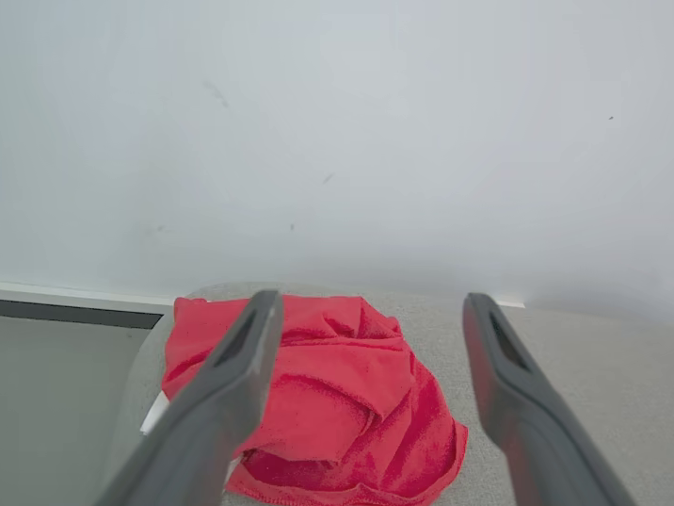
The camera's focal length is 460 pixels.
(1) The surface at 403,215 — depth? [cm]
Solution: 58.5 cm
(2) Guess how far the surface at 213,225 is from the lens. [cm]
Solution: 58.2 cm
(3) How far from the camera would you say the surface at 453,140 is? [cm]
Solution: 52.2 cm
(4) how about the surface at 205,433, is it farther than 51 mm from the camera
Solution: yes
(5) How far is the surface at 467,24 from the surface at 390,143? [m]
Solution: 0.141 m
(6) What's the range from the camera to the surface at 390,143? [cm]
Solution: 52.1 cm
